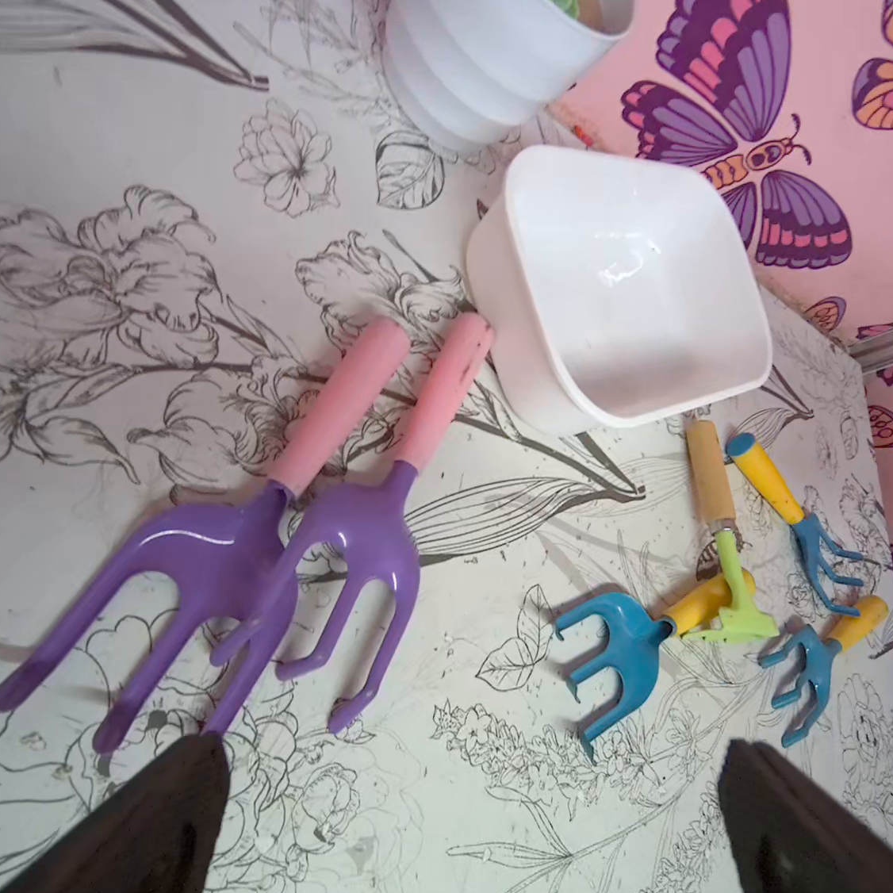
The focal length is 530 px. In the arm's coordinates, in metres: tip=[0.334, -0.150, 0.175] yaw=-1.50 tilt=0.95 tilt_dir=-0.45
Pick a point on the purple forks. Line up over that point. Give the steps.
Purple forks: pixel (259, 564)
Spot straight below the gripper: (249, 703)
Error right in the picture ~ -0.005 m
Error up in the picture ~ 0.053 m
Picture right, in the arm's axes = (cos(yaw), sin(yaw)) = (cos(-1.50), sin(-1.50)) = (0.071, -0.997)
Picture up, in the arm's axes = (-sin(yaw), cos(yaw)) = (0.997, 0.071)
Move = error right * picture right + error up * picture up = -0.005 * (0.071, -0.997) + 0.053 * (0.997, 0.071) = (0.052, 0.009) m
Goal = tip + move = (0.334, -0.150) + (0.052, 0.009) = (0.386, -0.141) m
Length of the move = sqrt(0.052**2 + 0.009**2) = 0.053 m
Lined up already (within 0.02 m)? 0.053 >= 0.02, so no
